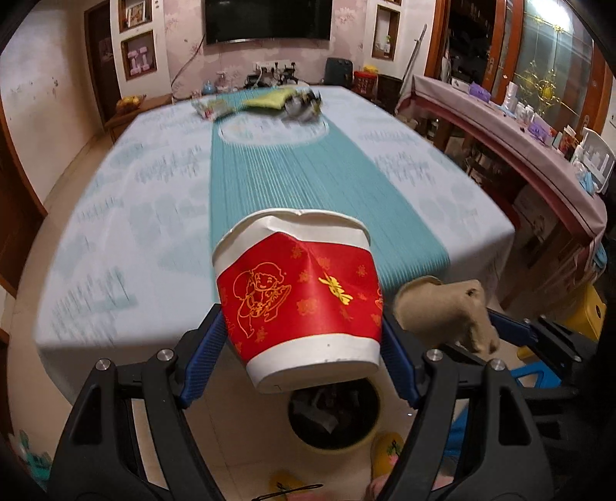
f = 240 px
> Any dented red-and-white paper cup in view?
yes
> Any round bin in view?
yes
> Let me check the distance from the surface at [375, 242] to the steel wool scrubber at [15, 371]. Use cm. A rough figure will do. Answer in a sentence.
The camera can't see the steel wool scrubber from here.
